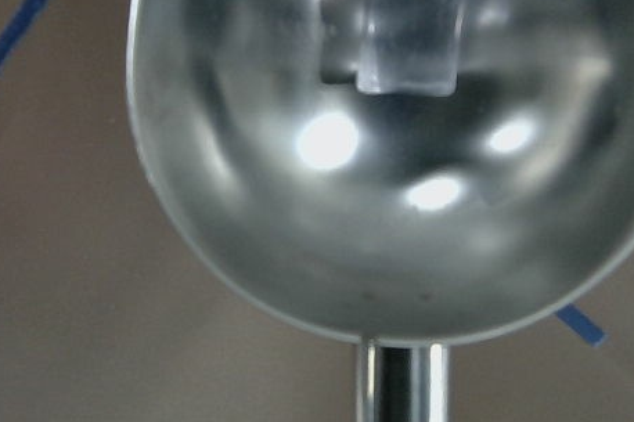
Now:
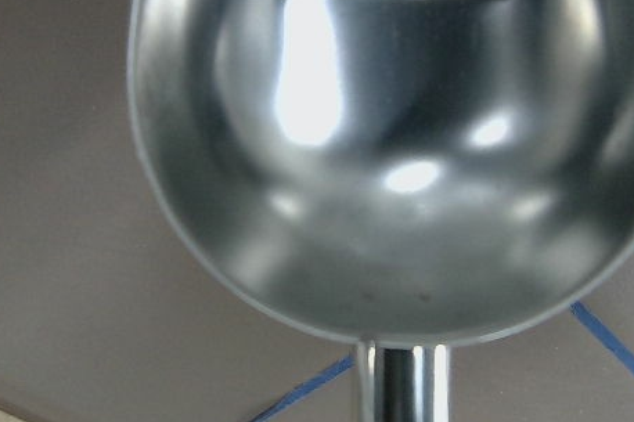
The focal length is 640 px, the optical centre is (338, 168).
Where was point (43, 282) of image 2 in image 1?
out of view
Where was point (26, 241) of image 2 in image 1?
[166, 420]
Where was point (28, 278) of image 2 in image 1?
out of view
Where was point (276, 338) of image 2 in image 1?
out of view
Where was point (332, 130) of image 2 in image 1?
moved
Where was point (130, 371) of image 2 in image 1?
out of view
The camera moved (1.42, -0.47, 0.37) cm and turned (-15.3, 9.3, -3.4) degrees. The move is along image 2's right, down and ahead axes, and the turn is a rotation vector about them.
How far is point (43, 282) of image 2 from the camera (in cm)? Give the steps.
Match in image 1: out of view, so can't triangulate
Depth by eye ≈ 38.8 cm
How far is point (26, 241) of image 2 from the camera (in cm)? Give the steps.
Match in image 1: (166, 420)
Lens distortion: small
With the camera's turn undone = (166, 420) rotated by (15.3, -9.3, 3.4) degrees = (54, 233)
Shift in x = 54 - 26 = 28 px
Pixels from centre = 54 - 338 = -284 px
Depth = (focal length · move right - pixels from centre · move ahead) / shift = (640 · 1.42 - (-284) · 0.37) / 28 = (908.8 - (-105.08)) / 28 = 1013.88 / 28 = 36.2 cm
